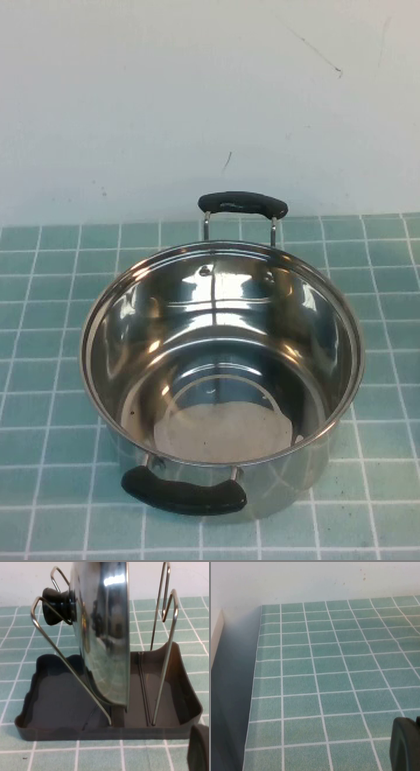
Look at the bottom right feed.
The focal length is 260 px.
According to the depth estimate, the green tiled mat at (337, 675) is 39.5 cm from the camera.
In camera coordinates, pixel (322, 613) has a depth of 55.3 cm.
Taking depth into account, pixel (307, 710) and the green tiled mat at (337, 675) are 8.2 cm apart.
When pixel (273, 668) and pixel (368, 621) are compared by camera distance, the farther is pixel (368, 621).
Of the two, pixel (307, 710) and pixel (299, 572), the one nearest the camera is pixel (307, 710).
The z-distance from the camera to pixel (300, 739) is 30.4 cm.
